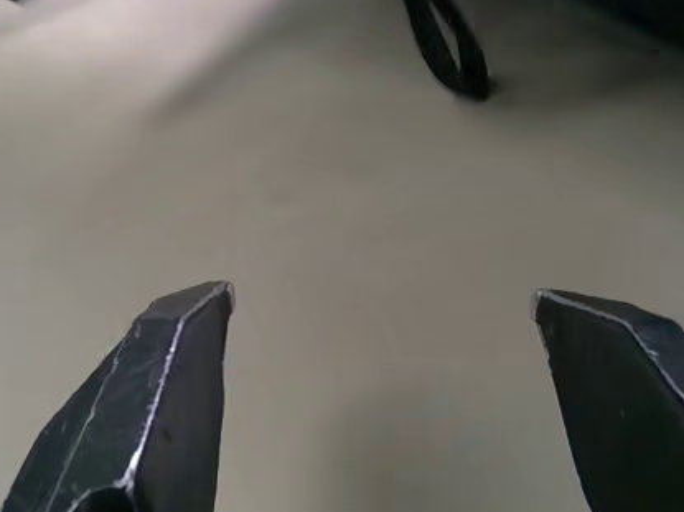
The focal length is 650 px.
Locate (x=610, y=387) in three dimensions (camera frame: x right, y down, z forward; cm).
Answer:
(3.2, 1.6, 7.9)

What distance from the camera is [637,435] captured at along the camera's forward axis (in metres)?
0.073

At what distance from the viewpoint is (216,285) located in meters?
0.088

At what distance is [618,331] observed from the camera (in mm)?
78

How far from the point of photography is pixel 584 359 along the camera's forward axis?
0.279ft

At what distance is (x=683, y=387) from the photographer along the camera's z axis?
0.222 ft

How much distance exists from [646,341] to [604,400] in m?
0.010

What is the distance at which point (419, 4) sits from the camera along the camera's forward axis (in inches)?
6.21

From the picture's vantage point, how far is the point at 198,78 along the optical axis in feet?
0.592

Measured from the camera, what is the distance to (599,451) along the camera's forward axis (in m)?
0.080

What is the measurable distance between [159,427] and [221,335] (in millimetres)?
22

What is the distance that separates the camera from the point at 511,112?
0.147m

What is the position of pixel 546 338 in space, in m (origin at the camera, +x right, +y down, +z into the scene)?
(0.029, 0.012, 0.093)

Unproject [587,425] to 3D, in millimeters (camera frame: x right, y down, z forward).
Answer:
(31, 22, 83)

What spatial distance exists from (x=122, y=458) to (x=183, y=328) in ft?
0.061
